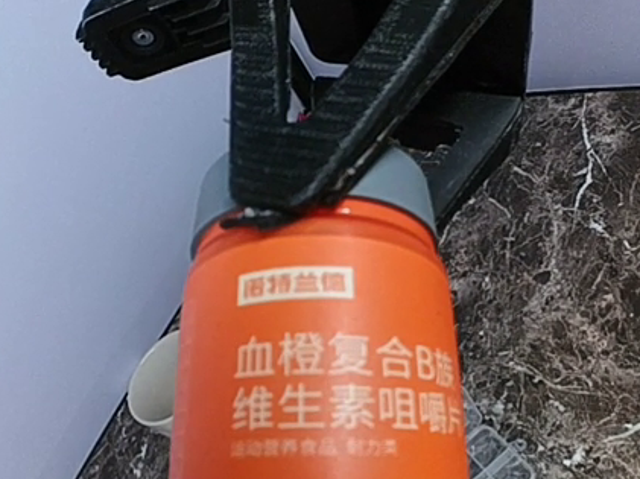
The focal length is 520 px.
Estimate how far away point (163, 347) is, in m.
0.448
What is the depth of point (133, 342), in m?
0.693
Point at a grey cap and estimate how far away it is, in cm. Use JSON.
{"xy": [392, 181], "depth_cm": 9.3}
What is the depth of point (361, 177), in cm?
8.8
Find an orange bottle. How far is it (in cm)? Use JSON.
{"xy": [318, 473], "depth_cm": 6.7}
